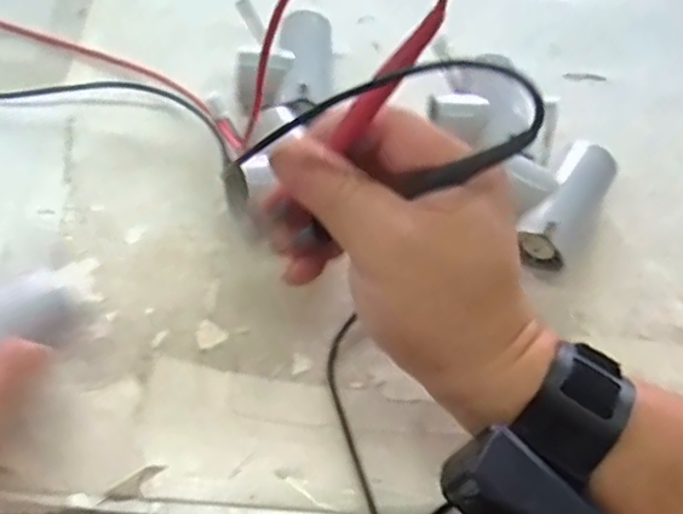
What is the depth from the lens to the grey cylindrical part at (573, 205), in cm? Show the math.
Opposite edges: (608, 151), (528, 265)
Physical size across the view ~ 7.6 cm
Size in pixels = sqrt((608 - 528)**2 + (265 - 151)**2) = 139 px
Focal length ~ 730 px
Distance = focal length * physical size / size in pixels = 730 * 7.6 / 139 = 39.9 cm
